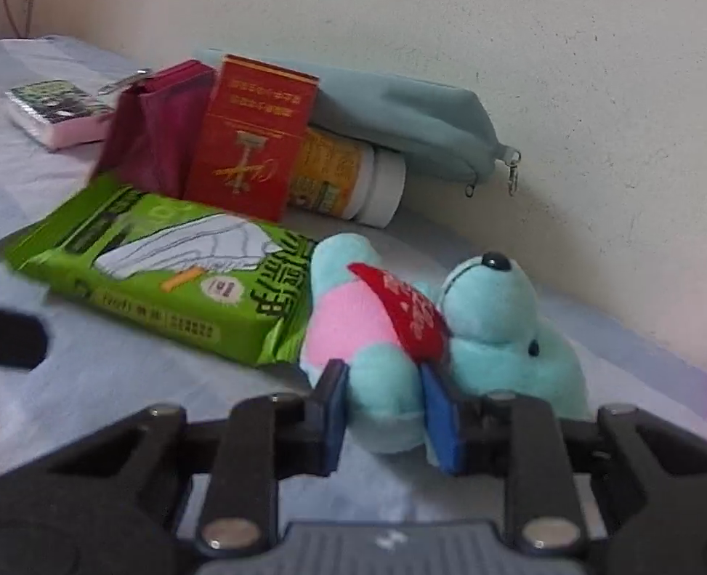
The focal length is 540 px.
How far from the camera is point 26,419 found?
0.157 meters

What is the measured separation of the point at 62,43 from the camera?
0.494 metres

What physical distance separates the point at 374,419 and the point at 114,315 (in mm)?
138

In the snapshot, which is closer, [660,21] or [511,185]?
[660,21]

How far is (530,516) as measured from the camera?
0.062m

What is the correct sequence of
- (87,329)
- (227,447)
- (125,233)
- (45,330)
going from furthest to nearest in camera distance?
(125,233), (87,329), (45,330), (227,447)

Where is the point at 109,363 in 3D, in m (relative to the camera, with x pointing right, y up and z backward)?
(-0.092, -0.030, -0.190)

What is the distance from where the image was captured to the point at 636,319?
0.342 metres

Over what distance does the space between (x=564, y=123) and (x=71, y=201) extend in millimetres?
291

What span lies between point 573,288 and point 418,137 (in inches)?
6.28

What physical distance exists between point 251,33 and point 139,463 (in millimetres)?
420

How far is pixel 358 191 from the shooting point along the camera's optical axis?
322mm

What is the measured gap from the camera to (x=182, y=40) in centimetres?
45.5

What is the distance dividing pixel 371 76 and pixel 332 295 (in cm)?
18.8

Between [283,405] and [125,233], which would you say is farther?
[125,233]

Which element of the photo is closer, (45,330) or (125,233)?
(45,330)

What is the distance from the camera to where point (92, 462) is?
0.249 feet

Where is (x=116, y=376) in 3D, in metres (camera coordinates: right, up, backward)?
(-0.088, -0.033, -0.186)

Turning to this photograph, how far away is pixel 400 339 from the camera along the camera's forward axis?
13.3 cm

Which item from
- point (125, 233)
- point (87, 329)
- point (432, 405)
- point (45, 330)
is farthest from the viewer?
point (125, 233)

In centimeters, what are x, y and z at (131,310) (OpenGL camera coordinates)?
(-8.7, -1.0, -20.1)

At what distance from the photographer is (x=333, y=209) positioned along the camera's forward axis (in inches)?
12.95

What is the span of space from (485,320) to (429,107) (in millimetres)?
184
